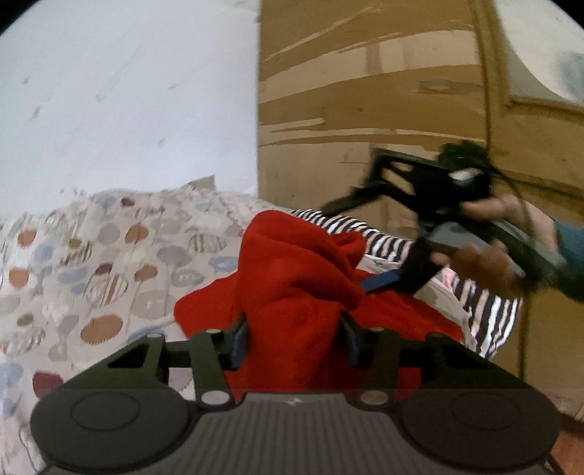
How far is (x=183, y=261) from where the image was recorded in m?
0.461

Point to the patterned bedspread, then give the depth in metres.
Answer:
(91, 256), 0.436 metres

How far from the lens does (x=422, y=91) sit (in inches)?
27.24

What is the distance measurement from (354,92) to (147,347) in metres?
1.102

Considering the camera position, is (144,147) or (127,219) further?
(144,147)

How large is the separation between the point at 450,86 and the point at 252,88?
1.228m

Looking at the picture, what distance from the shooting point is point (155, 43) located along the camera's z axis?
1018 mm

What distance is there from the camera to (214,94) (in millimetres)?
1332

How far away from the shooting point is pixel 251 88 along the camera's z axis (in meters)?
1.444

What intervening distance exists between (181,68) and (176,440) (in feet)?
5.541

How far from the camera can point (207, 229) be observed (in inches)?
23.96

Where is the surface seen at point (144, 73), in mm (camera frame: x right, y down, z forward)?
(-829, -984, 1061)

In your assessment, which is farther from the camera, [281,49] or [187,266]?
[281,49]

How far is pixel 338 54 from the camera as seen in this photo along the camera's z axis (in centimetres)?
90.7

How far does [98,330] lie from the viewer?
0.265 m

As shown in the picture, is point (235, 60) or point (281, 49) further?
point (235, 60)

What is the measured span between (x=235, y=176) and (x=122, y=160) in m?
0.691

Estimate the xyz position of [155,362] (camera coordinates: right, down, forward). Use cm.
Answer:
(-4.5, 3.5, 7.4)
